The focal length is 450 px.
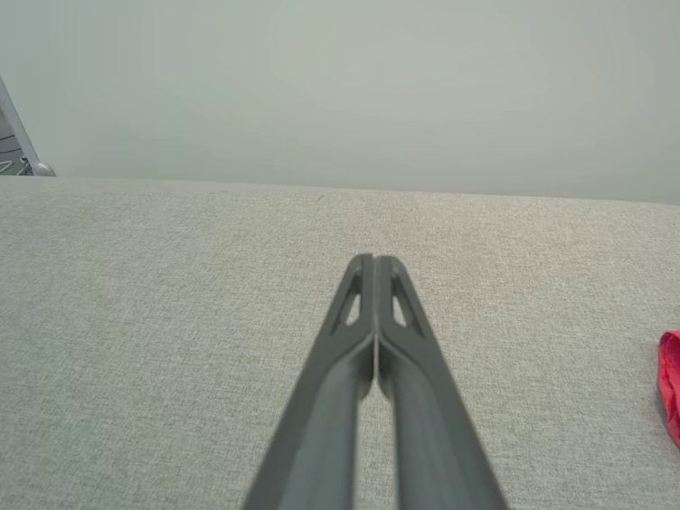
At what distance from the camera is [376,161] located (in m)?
0.694

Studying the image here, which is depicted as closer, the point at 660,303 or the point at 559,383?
the point at 559,383

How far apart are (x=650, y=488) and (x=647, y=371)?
0.080 meters

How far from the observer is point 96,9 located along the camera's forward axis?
647 millimetres

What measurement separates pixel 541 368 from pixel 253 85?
0.568 meters

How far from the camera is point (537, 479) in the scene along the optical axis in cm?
22.7

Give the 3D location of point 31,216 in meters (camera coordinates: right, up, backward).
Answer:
(-0.315, 0.039, -0.460)

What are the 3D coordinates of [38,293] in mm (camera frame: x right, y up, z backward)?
(-235, -30, -356)

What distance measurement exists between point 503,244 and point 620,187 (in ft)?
1.211

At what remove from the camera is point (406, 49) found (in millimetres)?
576

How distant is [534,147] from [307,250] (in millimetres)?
415

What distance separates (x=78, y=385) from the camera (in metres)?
0.286

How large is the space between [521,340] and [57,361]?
307 mm

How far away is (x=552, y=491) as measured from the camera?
0.222 m

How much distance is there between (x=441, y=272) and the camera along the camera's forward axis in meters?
0.355

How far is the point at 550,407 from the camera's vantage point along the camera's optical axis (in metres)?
0.258

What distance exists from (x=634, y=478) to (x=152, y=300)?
32.4 cm

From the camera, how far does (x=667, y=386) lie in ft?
0.837

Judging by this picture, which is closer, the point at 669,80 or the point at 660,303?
the point at 660,303

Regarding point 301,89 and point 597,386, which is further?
point 301,89

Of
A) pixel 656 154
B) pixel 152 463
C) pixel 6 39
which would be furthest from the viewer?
pixel 6 39

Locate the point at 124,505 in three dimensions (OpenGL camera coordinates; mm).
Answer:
(-107, -125, -231)

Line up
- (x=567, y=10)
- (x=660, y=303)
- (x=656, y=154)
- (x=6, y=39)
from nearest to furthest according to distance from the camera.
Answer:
(x=660, y=303)
(x=567, y=10)
(x=656, y=154)
(x=6, y=39)
